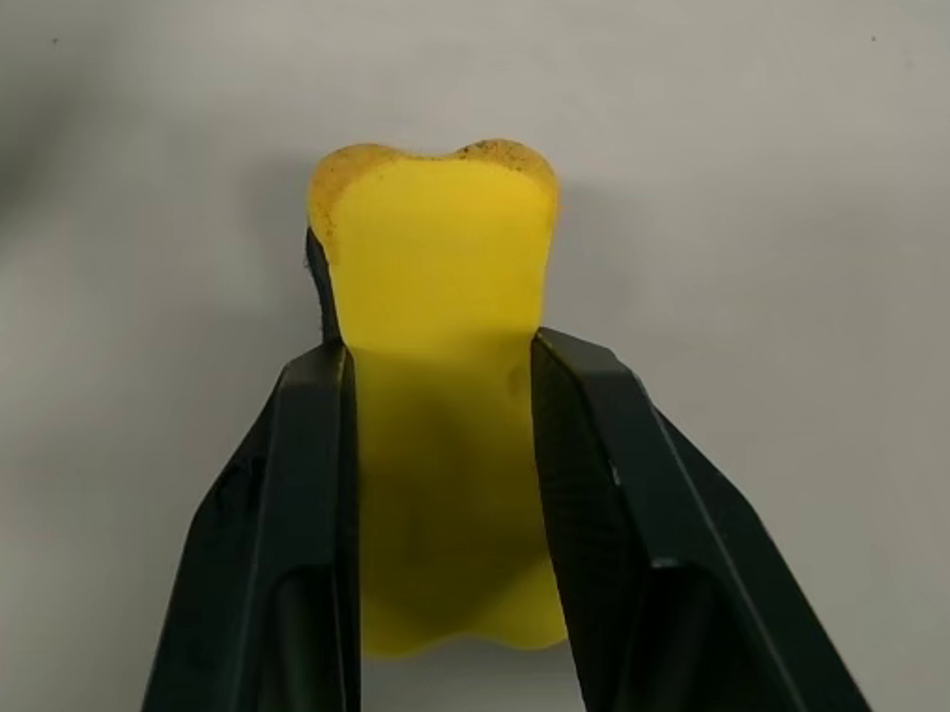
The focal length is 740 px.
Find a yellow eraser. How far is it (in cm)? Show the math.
Location: (438, 268)
Edge pixels: (432, 157), (447, 637)
Apparent size = sqrt((447 - 432)^2 + (637 - 157)^2) = 480 px
Physical size: about 6.1 cm
Distance from the camera = focal length * physical size / apparent size = 740 * 6.1 / 480 = 9.4 cm
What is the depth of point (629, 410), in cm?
7.3
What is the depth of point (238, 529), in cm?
6.4
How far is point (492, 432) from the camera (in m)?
0.095
